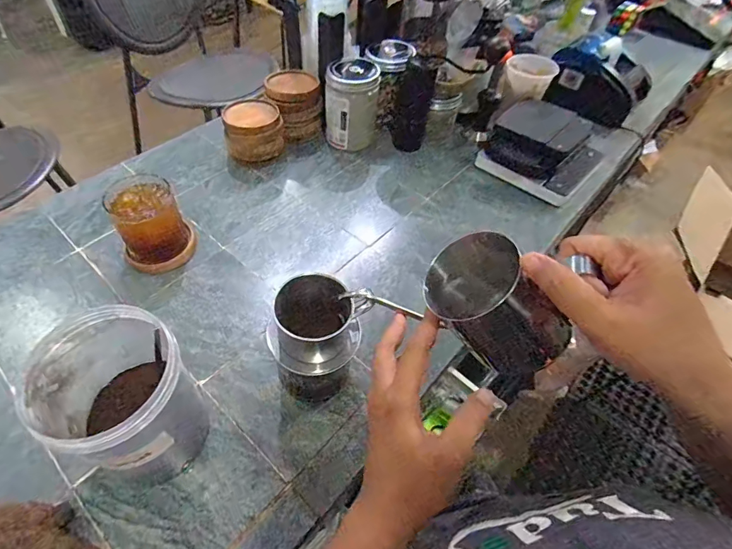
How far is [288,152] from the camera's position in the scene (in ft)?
2.370

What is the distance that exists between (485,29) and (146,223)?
60.6 cm

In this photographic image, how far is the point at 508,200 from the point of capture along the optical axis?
27.34 inches

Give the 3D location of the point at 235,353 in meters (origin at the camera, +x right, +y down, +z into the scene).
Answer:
(-0.157, 0.094, 0.478)

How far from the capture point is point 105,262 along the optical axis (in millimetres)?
541

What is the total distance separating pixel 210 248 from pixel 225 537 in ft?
1.189

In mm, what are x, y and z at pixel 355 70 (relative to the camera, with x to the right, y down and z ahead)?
(-19, -329, 663)

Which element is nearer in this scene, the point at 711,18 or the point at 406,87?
the point at 406,87

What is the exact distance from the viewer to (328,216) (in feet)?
2.077

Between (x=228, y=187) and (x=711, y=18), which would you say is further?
(x=711, y=18)

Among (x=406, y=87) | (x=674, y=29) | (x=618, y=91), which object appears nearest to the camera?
(x=406, y=87)

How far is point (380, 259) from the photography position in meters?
0.593

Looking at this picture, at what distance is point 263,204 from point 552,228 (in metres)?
0.448

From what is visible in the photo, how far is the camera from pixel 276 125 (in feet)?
2.207

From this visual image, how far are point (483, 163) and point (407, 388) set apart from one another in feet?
1.782

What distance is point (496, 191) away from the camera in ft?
2.313

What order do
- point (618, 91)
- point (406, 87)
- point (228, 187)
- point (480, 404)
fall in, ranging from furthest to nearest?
point (618, 91)
point (406, 87)
point (228, 187)
point (480, 404)

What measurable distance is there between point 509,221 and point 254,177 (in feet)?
1.381

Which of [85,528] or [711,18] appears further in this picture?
[711,18]

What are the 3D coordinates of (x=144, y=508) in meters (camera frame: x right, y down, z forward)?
(-0.212, 0.222, 0.371)

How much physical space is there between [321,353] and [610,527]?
26.0 centimetres

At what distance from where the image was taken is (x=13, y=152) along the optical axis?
3.241ft

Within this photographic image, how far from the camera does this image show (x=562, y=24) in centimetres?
95.1
